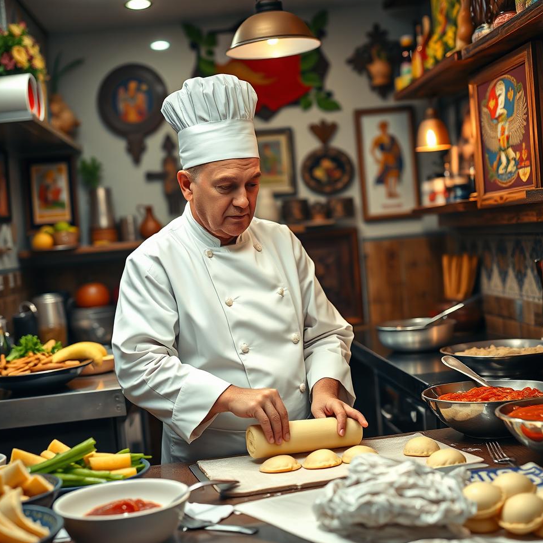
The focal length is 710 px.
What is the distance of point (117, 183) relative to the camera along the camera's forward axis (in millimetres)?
4708

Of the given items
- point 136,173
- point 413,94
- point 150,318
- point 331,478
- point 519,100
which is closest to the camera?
point 331,478

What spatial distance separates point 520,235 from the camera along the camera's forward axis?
3.21 m

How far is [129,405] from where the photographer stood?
9.36ft

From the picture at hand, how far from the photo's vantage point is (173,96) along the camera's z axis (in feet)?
6.35

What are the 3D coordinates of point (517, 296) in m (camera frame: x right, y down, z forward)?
(1.15, 0.12, 3.31)

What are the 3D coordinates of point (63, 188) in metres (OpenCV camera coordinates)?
(-1.36, -0.54, 4.64)

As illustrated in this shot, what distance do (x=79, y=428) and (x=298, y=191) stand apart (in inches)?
101

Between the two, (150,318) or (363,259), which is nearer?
(150,318)

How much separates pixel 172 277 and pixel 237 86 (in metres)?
0.54

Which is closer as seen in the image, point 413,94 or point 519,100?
point 519,100

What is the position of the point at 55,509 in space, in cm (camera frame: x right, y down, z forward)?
(-35, 38, 113)

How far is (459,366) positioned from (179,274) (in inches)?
33.6

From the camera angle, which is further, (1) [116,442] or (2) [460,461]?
(1) [116,442]

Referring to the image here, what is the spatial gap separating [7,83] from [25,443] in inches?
57.5

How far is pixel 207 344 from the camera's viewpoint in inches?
73.6

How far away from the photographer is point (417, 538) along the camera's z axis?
3.59ft

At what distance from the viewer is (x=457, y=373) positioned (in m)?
2.68

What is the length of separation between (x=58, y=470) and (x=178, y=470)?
1.02ft

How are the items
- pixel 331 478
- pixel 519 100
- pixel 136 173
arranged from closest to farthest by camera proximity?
pixel 331 478 < pixel 519 100 < pixel 136 173

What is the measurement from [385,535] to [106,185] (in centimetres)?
396

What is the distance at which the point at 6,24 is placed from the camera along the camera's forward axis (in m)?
3.67

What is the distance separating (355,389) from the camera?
3.69 m
